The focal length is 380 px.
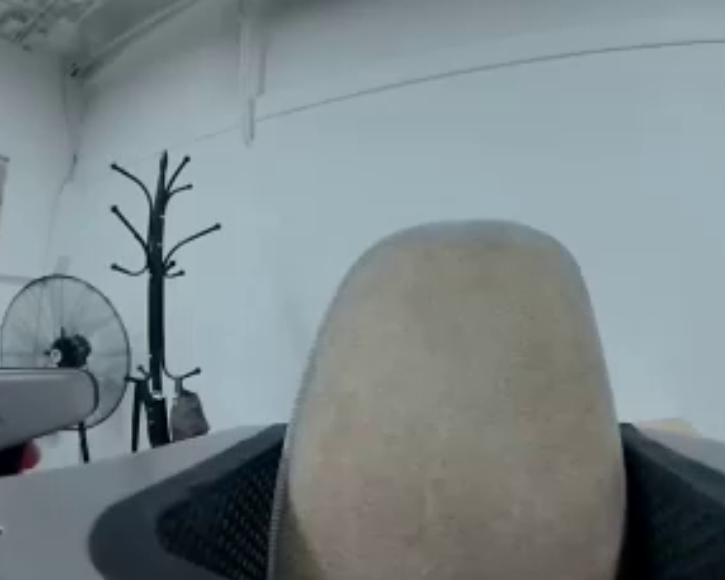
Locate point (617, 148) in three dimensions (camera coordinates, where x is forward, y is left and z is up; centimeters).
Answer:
(121.8, -98.2, 54.5)

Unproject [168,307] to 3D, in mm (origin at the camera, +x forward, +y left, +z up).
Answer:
(2183, 1108, -117)

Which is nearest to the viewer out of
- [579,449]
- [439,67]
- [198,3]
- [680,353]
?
[579,449]

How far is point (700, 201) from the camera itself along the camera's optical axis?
42.30 inches

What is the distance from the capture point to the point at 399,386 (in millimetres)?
89

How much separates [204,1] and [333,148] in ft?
5.582

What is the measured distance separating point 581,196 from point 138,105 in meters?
2.940

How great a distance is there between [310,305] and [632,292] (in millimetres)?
1342

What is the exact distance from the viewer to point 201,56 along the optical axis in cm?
225.8

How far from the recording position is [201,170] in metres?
2.138

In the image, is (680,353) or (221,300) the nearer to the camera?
(680,353)

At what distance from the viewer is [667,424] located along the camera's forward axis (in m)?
1.071

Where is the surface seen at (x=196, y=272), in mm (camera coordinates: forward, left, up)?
(2096, 907, 82)

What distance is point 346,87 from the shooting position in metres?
1.758

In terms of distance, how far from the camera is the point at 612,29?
121.3cm

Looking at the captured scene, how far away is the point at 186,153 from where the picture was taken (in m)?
2.214

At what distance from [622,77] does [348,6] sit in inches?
58.88

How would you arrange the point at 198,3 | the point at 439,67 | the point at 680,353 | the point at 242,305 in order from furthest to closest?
the point at 198,3 > the point at 242,305 > the point at 439,67 > the point at 680,353

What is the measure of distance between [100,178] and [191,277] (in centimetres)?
133.6

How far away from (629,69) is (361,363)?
180.0cm

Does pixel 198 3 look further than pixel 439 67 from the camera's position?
Yes

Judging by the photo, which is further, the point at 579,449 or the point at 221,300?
the point at 221,300

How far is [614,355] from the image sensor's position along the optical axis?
3.993 feet
